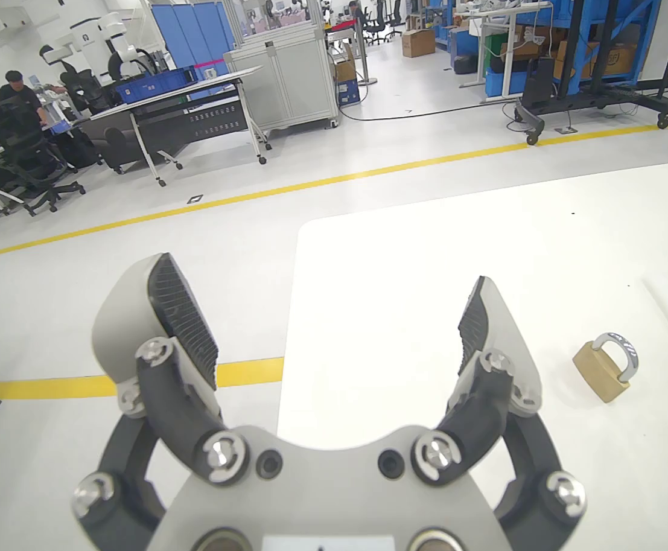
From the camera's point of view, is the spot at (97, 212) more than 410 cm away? No
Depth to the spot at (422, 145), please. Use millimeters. 2234 mm
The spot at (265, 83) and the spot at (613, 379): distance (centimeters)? 322.5 cm
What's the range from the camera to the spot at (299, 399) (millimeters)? 291 mm
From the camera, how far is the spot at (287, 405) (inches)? 11.4 in
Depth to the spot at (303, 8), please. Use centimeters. 243.7 cm
